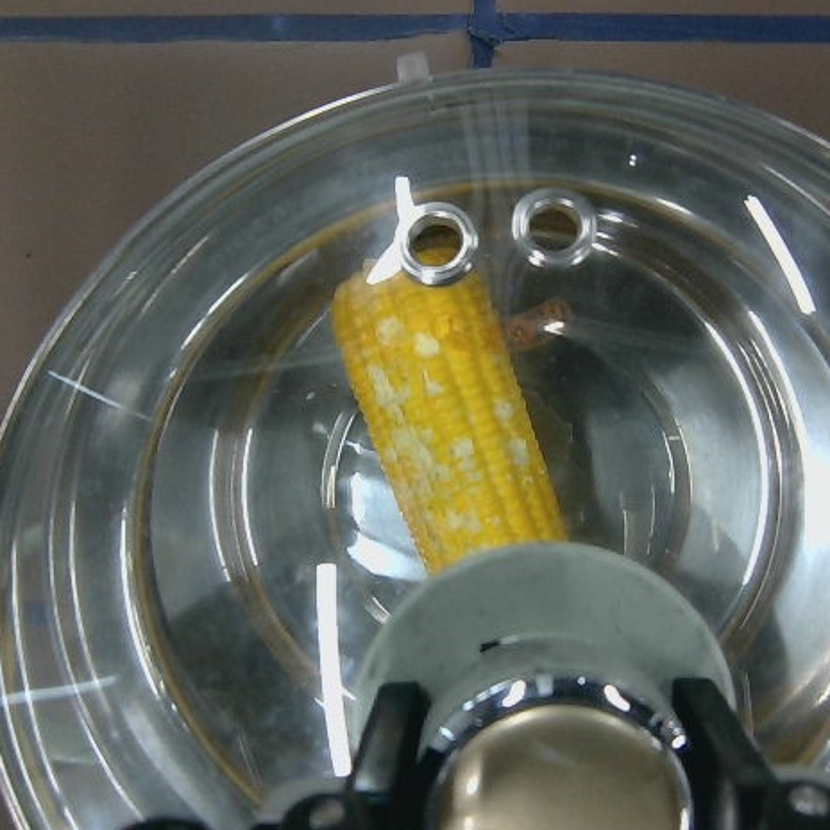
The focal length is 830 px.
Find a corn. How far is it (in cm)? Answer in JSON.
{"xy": [426, 355], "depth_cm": 23.2}
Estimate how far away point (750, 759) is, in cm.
12.4
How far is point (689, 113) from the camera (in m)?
0.189
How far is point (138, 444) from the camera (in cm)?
21.1
